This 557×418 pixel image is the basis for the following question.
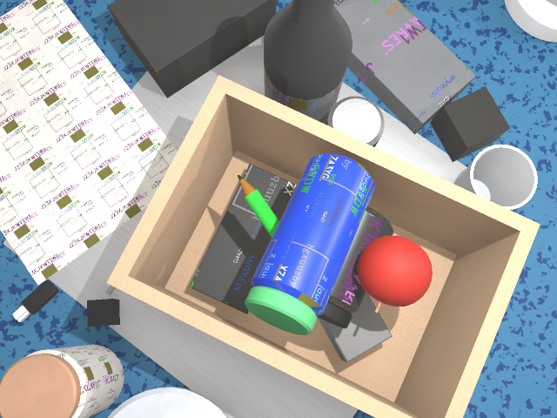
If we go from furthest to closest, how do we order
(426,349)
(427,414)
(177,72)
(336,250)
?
(177,72)
(426,349)
(427,414)
(336,250)

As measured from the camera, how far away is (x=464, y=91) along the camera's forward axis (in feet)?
2.254

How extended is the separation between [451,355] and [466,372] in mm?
47

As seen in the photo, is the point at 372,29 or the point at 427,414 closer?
the point at 427,414

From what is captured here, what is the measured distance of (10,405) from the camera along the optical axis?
466 millimetres

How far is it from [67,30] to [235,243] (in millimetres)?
333

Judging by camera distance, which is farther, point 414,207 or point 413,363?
point 413,363

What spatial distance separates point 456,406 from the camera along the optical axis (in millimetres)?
454

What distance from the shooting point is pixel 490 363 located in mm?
627

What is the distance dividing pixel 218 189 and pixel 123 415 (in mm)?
258

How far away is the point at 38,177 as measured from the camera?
2.160 feet

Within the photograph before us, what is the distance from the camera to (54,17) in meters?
0.697

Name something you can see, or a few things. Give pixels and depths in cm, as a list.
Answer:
- plug (36, 300): 62.1 cm
- jar (62, 383): 47.0 cm

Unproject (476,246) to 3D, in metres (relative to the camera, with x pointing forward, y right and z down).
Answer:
(0.580, 0.198, 0.037)

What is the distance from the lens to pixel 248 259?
2.008ft

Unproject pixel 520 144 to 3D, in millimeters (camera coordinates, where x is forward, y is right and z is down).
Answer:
(675, 282, -74)

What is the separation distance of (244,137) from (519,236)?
0.280 metres

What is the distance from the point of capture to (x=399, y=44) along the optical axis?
0.655 meters
